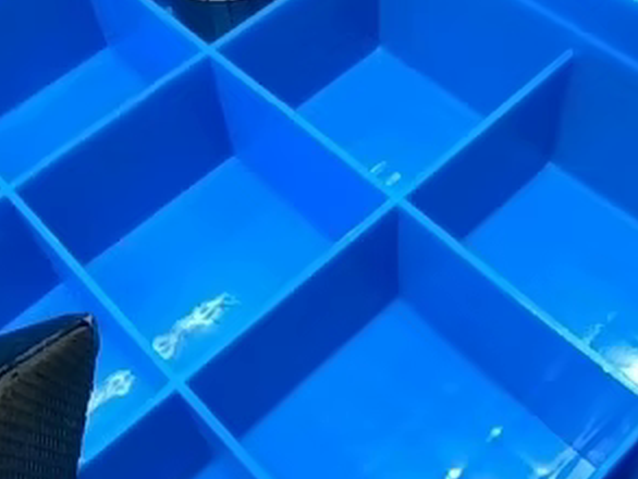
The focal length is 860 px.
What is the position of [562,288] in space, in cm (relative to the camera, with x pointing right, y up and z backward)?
(5.7, -1.1, -20.3)

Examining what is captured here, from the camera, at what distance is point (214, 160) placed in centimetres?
22.7

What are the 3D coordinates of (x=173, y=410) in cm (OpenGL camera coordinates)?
(-2.8, -3.3, -16.4)

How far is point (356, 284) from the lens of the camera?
7.36 inches

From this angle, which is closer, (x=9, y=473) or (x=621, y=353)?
(x=9, y=473)

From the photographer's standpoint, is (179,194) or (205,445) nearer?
(205,445)

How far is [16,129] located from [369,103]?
0.331 feet

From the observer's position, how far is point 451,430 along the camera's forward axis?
0.627 feet

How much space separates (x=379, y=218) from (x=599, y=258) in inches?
2.42

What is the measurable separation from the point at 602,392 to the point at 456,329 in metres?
0.04

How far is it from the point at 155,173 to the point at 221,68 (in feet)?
0.11

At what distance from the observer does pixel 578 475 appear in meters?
0.18

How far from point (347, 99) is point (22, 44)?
0.301ft

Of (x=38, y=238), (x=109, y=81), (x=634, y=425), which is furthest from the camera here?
(x=109, y=81)

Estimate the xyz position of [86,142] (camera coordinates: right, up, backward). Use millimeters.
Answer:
(-53, 22, -194)

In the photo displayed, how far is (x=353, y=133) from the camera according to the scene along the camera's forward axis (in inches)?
9.10

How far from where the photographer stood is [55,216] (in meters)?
0.20

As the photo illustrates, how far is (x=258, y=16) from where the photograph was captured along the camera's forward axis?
20.6 cm

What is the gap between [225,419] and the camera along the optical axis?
18.3cm

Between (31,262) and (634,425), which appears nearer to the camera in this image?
(634,425)

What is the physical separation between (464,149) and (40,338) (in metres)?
0.12

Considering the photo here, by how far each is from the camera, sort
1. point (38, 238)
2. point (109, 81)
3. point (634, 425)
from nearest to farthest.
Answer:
1. point (634, 425)
2. point (38, 238)
3. point (109, 81)

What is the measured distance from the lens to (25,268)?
204 mm
